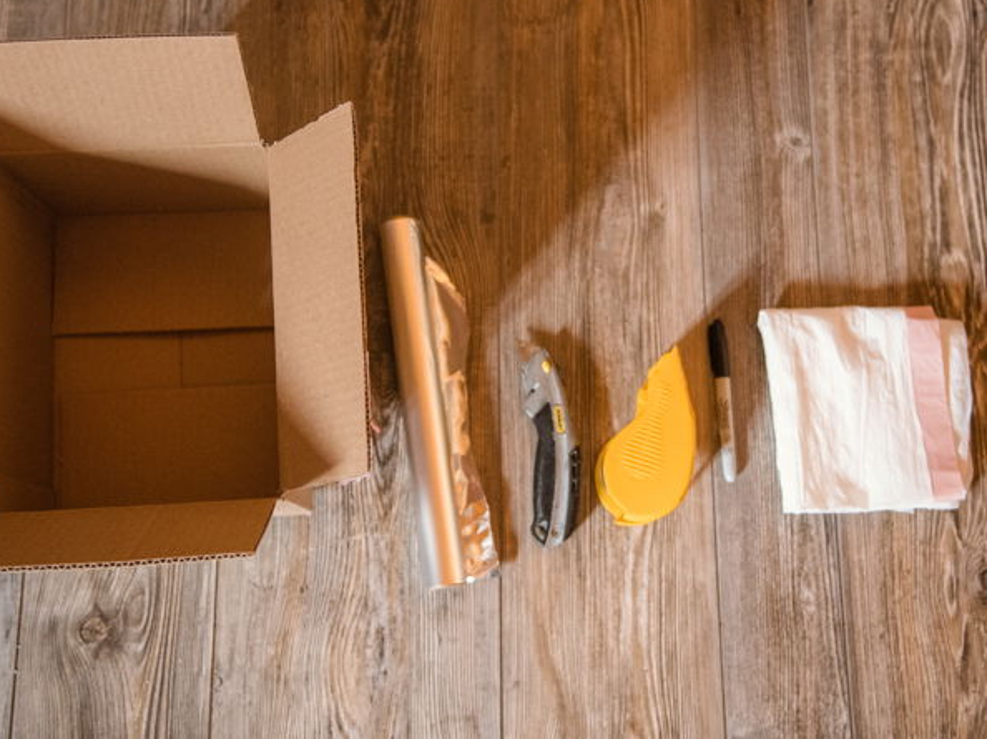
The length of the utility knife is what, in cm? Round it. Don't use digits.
sixteen centimetres
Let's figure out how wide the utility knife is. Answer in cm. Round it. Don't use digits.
four centimetres
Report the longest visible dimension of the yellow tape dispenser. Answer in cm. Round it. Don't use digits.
fifteen centimetres
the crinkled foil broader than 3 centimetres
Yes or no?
yes
